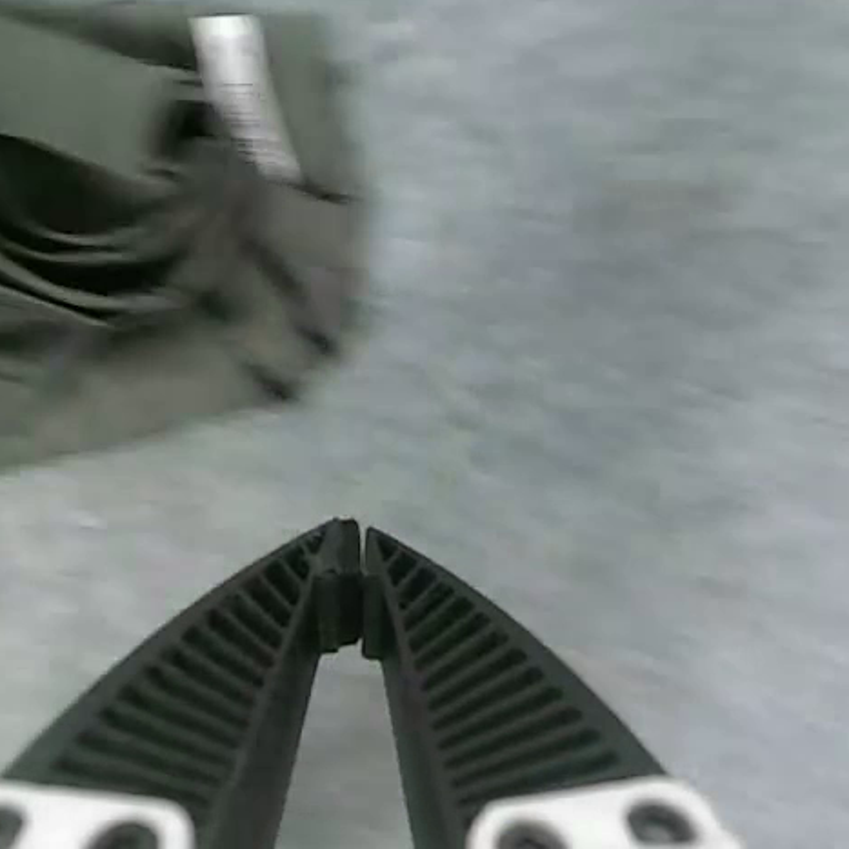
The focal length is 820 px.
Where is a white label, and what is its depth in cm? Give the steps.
Location: (229, 40)
Edges: (222, 17), (265, 173)
Apparent size = √((265 − 222)² + (173 − 17)²) = 162 px
Physical size ≈ 4.4 cm
Distance from the camera = focal length × physical size / apparent size = 820 × 4.4 / 162 = 22.3 cm
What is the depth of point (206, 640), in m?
0.102
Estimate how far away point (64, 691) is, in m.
0.253
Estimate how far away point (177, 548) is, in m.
0.252
